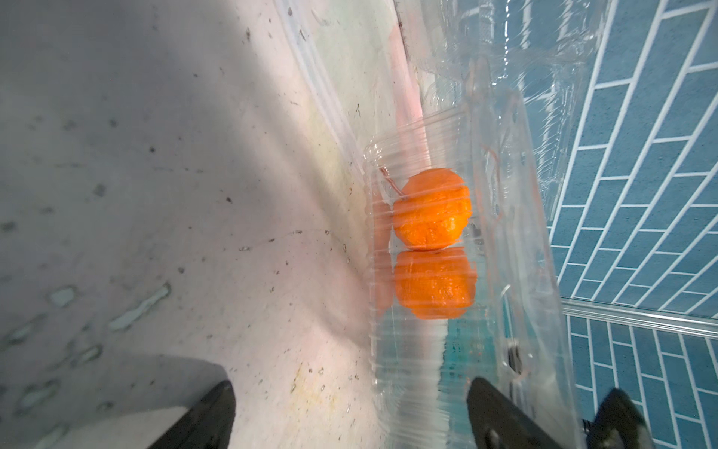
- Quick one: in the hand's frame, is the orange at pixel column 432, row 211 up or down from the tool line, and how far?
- up: 33 millimeters
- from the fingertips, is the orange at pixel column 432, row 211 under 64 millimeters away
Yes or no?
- no
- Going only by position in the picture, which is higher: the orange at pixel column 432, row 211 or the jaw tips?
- the orange at pixel column 432, row 211
